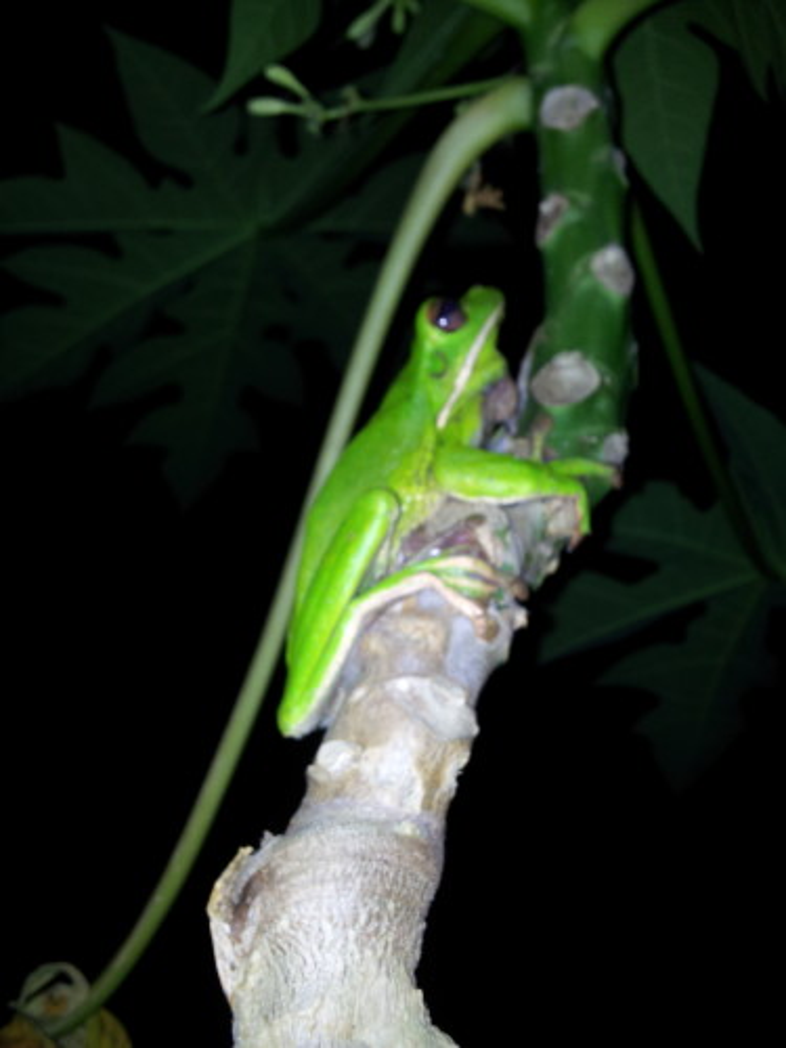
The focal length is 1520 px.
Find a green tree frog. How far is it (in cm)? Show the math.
Pixel: (409, 493)
Endpoints: (284, 732), (501, 296)
Apparent size = sqrt((501 - 284)**2 + (732 - 296)**2) = 487 px
Physical size ~ 9.2 cm
Depth = focal length * physical size / apparent size = 1520 * 9.2 / 487 = 28.7 cm
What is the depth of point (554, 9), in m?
0.30
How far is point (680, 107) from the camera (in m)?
0.32
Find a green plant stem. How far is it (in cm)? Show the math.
Pixel: (348, 399)
Endpoints: (55, 1036), (508, 80)
Apparent size = sqrt((508 - 55)**2 + (1036 - 80)**2) = 1058 px
Physical size ~ 21.5 cm
Depth = focal length * physical size / apparent size = 1520 * 21.5 / 1058 = 30.9 cm
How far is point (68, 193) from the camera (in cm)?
43.6
